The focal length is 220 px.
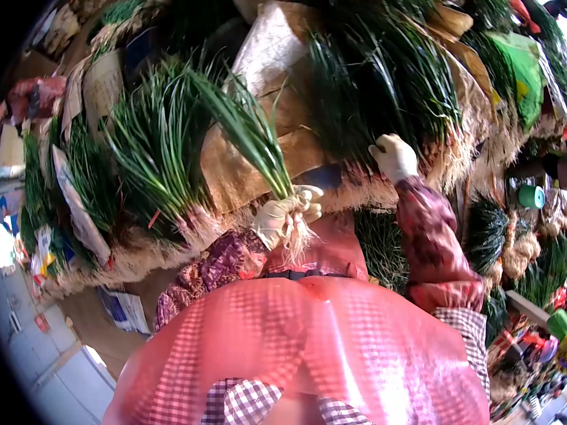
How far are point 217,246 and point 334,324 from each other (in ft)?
0.806

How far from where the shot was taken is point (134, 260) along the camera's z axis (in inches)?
29.41

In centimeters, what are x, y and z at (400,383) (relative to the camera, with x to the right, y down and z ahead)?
(9.8, 15.5, 12.7)

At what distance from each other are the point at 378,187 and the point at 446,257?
27.4cm

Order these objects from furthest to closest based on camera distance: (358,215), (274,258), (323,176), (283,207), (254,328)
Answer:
(358,215) > (323,176) > (274,258) > (283,207) > (254,328)

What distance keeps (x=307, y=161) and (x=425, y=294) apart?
373 mm

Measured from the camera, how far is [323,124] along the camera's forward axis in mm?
496

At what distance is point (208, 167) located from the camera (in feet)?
1.616

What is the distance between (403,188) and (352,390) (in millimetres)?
341

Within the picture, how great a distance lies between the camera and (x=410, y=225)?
328 mm

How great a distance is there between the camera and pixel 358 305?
0.215 m

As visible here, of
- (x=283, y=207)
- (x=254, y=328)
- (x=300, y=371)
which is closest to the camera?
(x=300, y=371)

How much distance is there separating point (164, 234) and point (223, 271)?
16.52 inches

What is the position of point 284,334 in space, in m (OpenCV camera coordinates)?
(-0.002, 0.115, 0.184)

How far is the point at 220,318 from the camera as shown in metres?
0.216

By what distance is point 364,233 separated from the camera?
3.596 feet

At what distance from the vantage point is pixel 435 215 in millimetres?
297

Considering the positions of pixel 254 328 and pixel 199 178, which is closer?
pixel 254 328

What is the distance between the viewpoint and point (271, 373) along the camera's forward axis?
0.457 feet

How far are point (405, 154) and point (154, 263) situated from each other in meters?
1.018

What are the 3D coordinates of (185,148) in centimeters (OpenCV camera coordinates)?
(-23.2, -14.8, 45.7)

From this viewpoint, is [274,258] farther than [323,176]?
No
